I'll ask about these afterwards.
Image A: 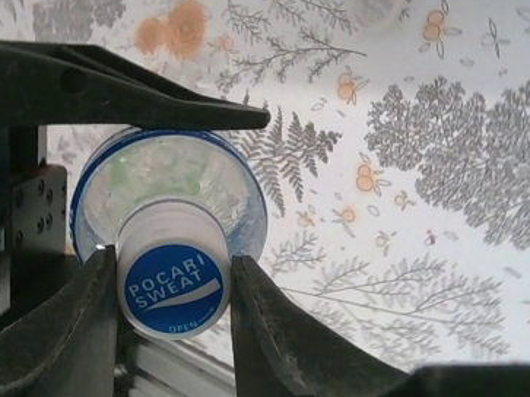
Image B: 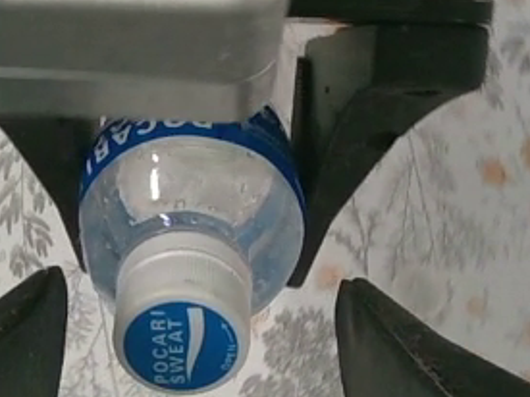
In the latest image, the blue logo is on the left.
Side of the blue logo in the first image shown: left.
